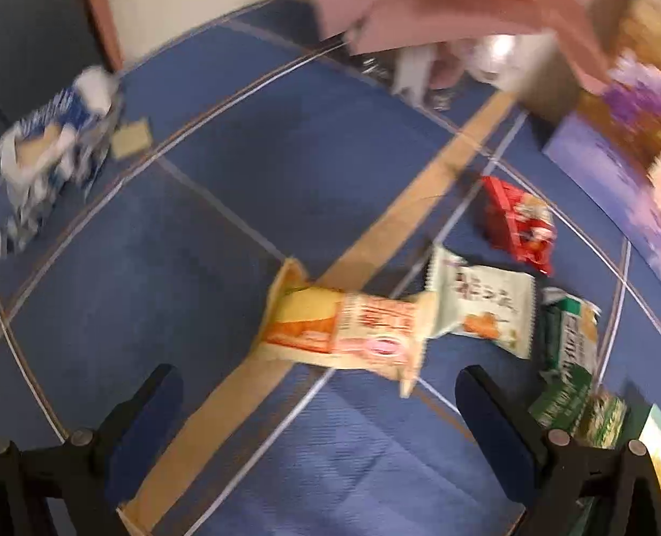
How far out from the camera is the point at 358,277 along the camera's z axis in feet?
0.74

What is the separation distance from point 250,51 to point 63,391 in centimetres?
41.1

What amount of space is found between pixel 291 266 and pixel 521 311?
169 mm

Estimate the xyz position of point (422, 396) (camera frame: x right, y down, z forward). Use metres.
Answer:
(0.060, 0.083, 0.197)

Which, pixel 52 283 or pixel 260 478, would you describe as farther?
pixel 52 283

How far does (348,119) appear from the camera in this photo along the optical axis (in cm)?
29.3

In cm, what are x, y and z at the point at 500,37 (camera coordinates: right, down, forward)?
(13.1, -17.5, 18.0)

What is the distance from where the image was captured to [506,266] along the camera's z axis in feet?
0.80

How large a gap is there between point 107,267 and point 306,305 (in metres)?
0.16

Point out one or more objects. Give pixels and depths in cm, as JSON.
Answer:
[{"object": "orange-and-cream snack packet", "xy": [346, 330], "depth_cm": 17.7}, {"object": "blue plaid counter", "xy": [148, 282], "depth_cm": 21.1}]

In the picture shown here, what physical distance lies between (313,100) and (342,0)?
123 millimetres

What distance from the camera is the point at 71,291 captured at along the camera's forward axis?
0.657 ft

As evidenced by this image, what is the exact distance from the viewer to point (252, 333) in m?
0.20

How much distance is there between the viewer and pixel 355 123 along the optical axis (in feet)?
0.95

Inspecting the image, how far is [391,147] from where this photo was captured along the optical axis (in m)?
0.28

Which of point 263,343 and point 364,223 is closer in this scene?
point 263,343

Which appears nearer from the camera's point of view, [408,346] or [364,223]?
[408,346]

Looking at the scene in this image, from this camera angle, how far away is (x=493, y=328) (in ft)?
0.66
